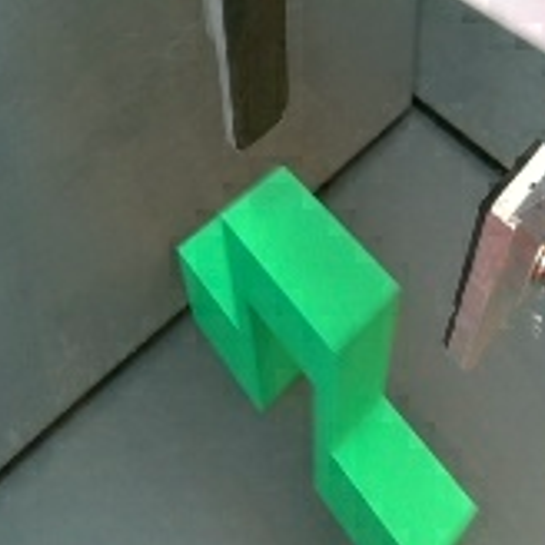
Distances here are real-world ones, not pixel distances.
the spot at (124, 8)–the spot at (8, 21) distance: 53 millimetres
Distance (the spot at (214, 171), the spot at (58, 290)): 93 millimetres
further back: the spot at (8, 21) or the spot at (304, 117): the spot at (304, 117)
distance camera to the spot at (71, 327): 263 millimetres
